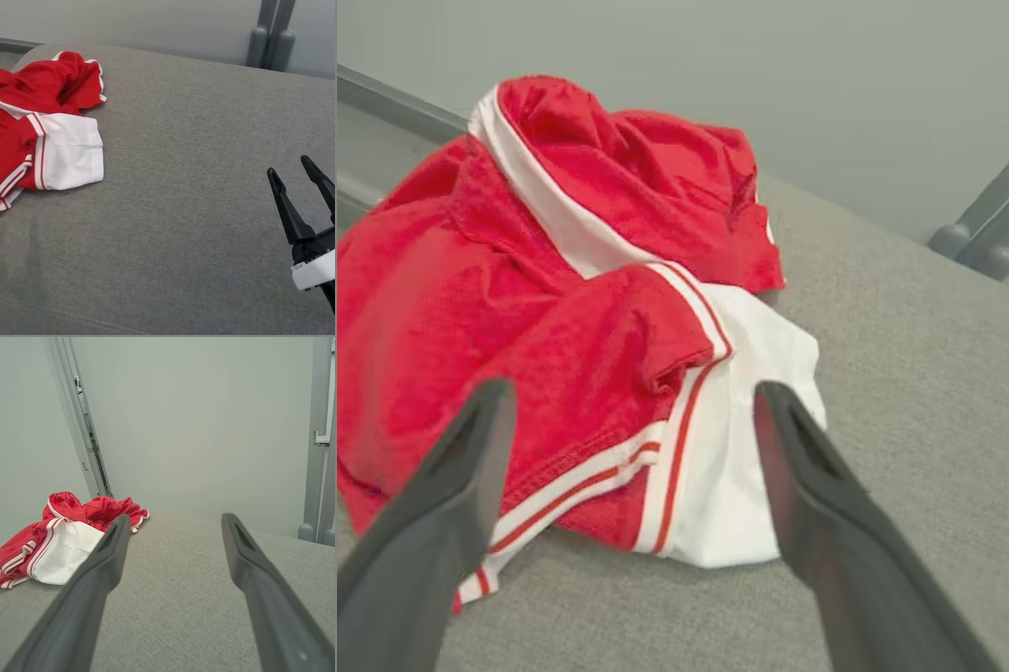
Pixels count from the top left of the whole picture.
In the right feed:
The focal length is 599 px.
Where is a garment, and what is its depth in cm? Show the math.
Position in the image: (557, 310)
Opposite edges: (515, 79), (586, 536)
Apparent span = √((586 - 515)² + (536 - 79)²) = 462 px
Actual span ≈ 18.9 cm
Distance from the camera = focal length × actual span / apparent span = 599 × 18.9 / 462 = 24.5 cm
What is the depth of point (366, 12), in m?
0.795
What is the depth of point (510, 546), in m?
0.216
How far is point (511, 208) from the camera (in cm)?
26.0
